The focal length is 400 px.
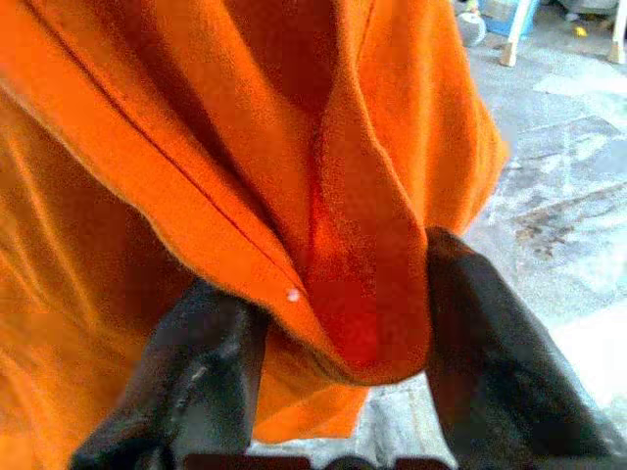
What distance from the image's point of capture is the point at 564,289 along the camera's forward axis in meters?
0.99

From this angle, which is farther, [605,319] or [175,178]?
[605,319]

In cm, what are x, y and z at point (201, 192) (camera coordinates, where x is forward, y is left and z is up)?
(6.6, 1.7, 0.6)

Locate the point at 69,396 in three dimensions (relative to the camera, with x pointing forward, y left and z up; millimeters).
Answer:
(104, 61, -42)

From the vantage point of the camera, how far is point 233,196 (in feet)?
0.23

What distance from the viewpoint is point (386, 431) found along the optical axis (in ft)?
2.60

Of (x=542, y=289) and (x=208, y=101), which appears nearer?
(x=208, y=101)

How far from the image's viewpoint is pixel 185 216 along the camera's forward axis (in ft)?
0.20

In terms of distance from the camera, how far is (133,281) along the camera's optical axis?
84 millimetres

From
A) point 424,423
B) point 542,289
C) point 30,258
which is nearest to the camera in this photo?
point 30,258

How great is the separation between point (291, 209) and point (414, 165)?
36mm

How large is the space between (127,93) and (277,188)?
0.092 ft

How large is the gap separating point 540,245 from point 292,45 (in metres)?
1.19

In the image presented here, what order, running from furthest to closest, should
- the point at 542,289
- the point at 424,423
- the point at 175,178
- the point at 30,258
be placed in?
the point at 542,289 → the point at 424,423 → the point at 30,258 → the point at 175,178

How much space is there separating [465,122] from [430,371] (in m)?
0.06

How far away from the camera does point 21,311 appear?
0.10m

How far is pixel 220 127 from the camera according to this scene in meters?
0.07

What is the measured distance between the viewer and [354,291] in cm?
7.7

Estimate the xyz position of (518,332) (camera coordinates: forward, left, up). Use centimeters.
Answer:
(6.1, -3.2, -1.5)

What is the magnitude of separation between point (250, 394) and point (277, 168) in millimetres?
38

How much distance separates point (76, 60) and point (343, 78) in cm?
4.2

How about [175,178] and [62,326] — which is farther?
[62,326]

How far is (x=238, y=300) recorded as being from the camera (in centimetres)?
6.2
